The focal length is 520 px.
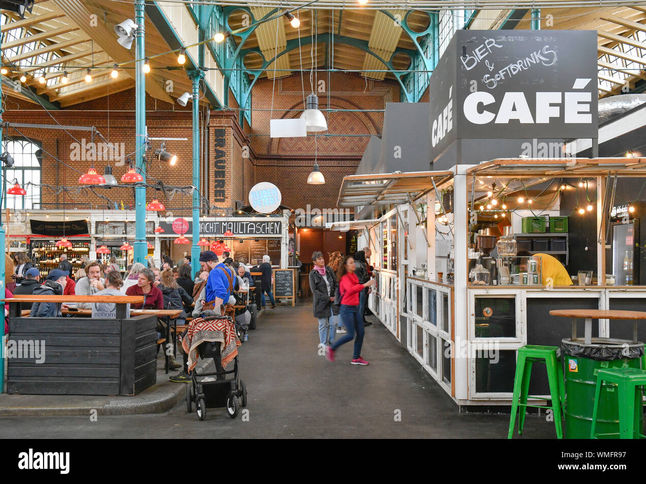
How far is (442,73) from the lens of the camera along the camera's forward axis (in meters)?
6.39

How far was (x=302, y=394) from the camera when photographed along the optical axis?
613 cm

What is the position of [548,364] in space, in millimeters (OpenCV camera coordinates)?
(1860, 1011, 4272)

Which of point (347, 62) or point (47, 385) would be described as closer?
point (47, 385)

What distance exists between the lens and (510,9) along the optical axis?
38.0 ft

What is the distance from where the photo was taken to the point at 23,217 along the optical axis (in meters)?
19.7

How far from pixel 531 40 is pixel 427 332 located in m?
3.76

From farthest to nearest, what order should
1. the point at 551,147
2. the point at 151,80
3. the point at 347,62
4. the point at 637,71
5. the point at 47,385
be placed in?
the point at 347,62 → the point at 151,80 → the point at 637,71 → the point at 551,147 → the point at 47,385

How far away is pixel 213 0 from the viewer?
925 cm

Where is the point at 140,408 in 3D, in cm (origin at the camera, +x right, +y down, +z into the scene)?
(-189, 172, 536)

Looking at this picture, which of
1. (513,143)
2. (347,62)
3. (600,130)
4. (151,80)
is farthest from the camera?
(347,62)

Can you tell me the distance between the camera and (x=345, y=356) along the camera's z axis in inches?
335

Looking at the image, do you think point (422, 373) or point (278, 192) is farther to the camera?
point (278, 192)

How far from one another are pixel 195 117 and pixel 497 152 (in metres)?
10.2

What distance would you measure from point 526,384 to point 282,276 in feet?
45.2

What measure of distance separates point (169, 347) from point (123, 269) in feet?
45.1

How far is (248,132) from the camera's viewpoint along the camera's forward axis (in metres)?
26.3

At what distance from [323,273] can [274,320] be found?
216 inches

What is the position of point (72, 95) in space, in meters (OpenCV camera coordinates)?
(-10.04, -5.86, 20.80)

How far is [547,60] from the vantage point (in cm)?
560

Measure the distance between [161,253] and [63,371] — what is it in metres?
15.0

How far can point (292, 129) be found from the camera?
11733 millimetres

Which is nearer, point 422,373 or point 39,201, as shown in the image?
point 422,373
